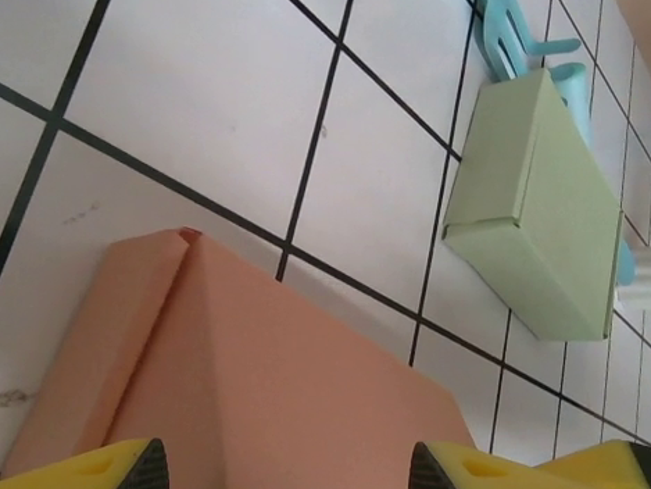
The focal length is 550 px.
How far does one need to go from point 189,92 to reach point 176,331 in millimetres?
96

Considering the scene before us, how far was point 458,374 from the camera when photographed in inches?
12.42

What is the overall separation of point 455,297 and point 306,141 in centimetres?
13.9

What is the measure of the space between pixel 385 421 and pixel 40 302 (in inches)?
4.47

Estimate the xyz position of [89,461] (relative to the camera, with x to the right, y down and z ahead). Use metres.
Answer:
(-0.035, 0.032, 0.077)

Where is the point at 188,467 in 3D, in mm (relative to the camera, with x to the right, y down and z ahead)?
(-33, 53, 126)

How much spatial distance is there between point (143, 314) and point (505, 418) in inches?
11.41

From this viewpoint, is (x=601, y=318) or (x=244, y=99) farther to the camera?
(x=601, y=318)

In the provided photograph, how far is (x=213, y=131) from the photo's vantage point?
0.653 feet

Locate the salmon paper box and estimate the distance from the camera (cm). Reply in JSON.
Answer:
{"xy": [256, 402], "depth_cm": 13.5}

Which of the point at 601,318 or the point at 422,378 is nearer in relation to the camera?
the point at 422,378

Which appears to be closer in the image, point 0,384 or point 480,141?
point 0,384

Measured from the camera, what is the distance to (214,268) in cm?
14.3

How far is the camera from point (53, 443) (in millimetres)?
128

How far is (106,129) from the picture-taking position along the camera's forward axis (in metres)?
0.168

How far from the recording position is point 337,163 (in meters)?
0.249

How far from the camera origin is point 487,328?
34.4 cm

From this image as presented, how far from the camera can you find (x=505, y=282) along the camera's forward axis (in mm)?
335
